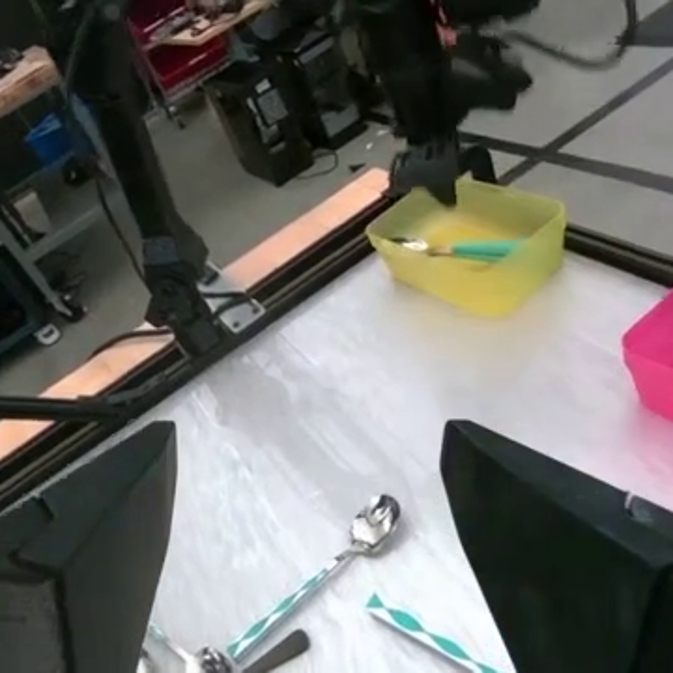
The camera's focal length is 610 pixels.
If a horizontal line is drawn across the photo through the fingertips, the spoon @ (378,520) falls below it.
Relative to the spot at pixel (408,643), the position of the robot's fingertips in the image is higher.
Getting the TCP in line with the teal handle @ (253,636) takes 0.008 metres to the left and 0.320 metres down.
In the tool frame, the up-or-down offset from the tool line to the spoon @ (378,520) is 0.249 metres down.
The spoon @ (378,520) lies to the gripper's right.
